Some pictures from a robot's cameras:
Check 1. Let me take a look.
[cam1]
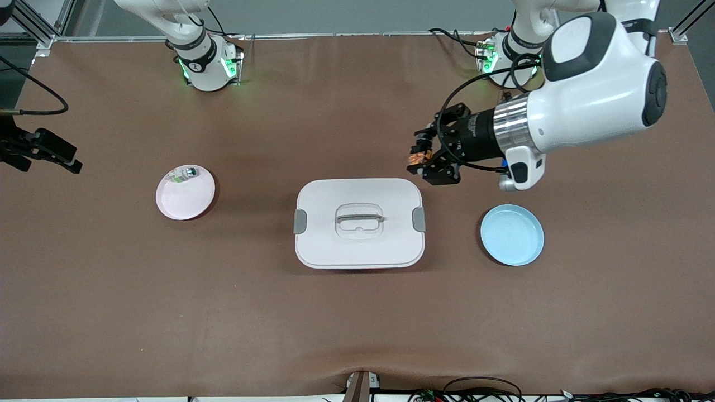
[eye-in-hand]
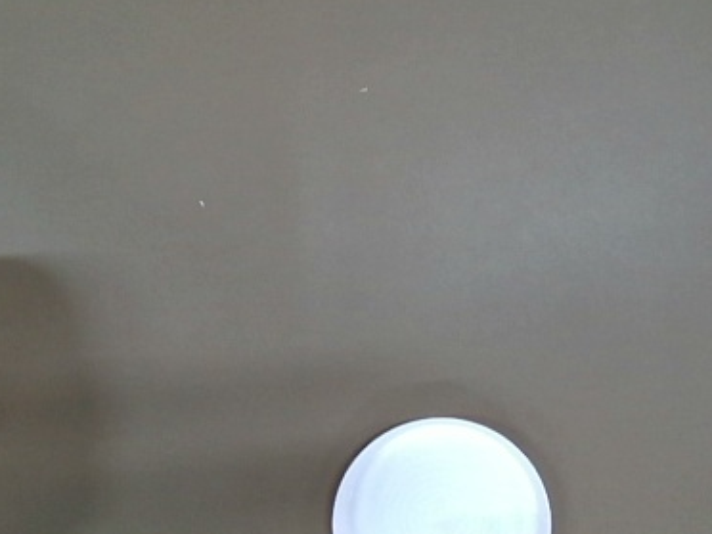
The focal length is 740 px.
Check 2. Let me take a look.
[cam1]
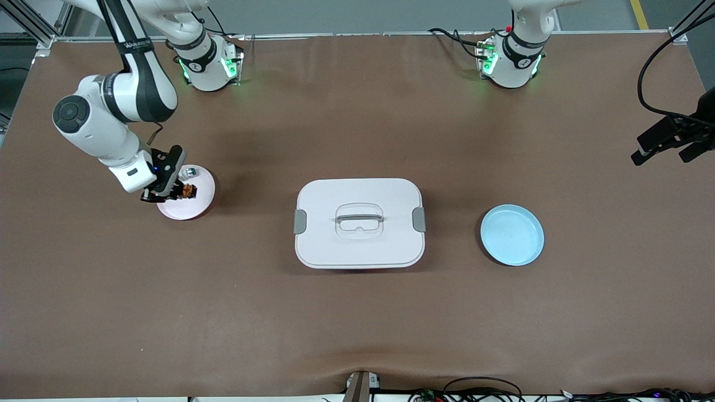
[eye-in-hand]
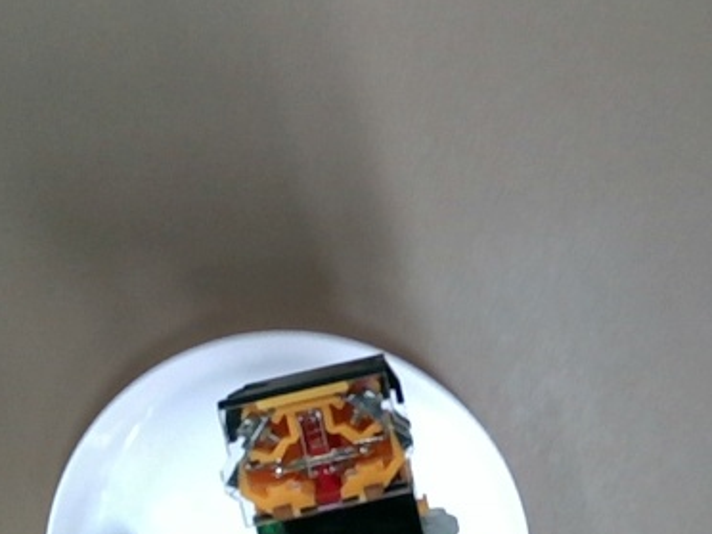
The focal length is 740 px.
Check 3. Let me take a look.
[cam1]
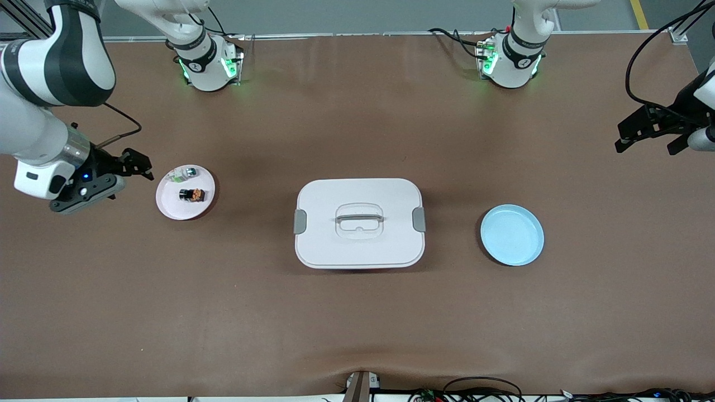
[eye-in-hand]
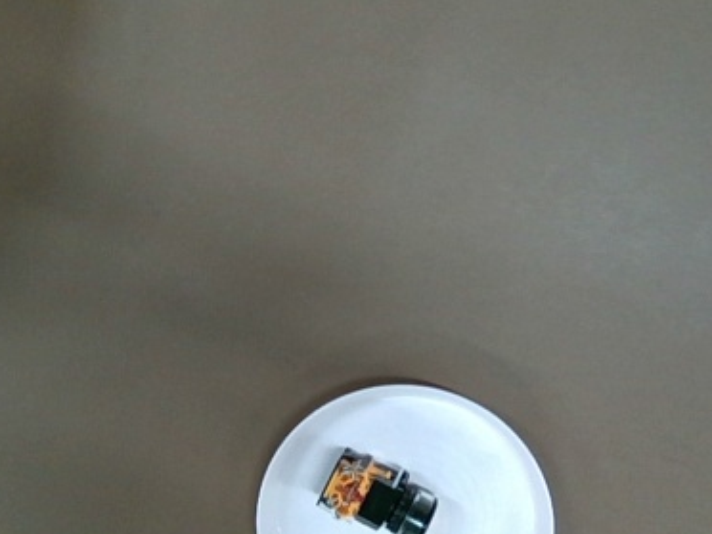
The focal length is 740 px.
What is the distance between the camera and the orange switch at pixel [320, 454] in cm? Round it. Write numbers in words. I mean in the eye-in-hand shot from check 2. fourteen centimetres
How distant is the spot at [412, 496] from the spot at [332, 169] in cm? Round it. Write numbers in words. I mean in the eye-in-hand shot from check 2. seventeen centimetres
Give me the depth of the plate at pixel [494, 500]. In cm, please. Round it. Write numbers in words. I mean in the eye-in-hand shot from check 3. forty-five centimetres
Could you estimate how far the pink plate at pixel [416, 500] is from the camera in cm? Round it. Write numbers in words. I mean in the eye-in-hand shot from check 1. sixty-two centimetres
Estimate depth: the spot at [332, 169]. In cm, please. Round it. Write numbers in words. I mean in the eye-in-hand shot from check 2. twenty-nine centimetres
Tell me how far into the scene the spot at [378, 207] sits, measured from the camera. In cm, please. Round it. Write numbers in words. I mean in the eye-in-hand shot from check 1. sixty-three centimetres
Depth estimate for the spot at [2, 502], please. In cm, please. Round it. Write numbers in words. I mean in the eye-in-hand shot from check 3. fifty centimetres
